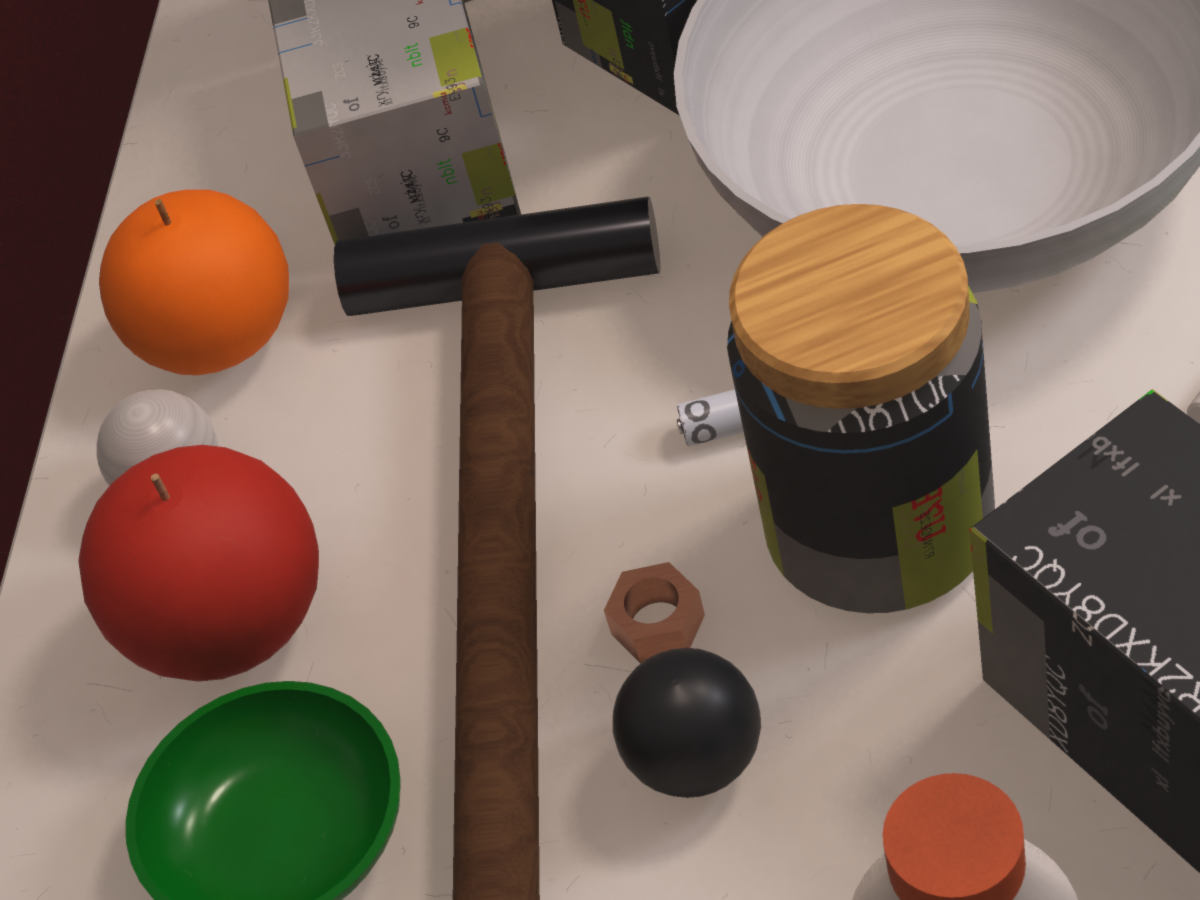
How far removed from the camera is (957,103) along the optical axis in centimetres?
84.2

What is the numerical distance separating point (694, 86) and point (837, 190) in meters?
0.06

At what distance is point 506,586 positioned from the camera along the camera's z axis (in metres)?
0.72

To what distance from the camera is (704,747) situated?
2.170ft

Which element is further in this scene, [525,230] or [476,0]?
[476,0]

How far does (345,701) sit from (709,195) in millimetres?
242

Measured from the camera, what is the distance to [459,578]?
0.73 metres

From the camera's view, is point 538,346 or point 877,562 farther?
point 538,346

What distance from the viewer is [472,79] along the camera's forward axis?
0.80 metres

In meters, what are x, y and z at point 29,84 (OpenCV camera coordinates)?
(-0.487, -0.312, 2.024)

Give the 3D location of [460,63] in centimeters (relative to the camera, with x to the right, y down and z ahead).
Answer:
(-4.7, -13.1, 80.3)

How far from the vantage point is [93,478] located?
2.654 ft

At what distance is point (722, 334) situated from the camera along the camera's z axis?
799mm

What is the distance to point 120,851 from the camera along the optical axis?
0.71 m

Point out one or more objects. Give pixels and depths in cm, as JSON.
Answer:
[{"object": "bowl", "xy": [265, 798], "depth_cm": 71.2}, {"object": "jar", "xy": [863, 405], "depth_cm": 64.0}]

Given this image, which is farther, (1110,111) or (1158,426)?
(1110,111)

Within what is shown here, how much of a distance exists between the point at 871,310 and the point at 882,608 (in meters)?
0.11

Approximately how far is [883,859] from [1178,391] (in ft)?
0.87
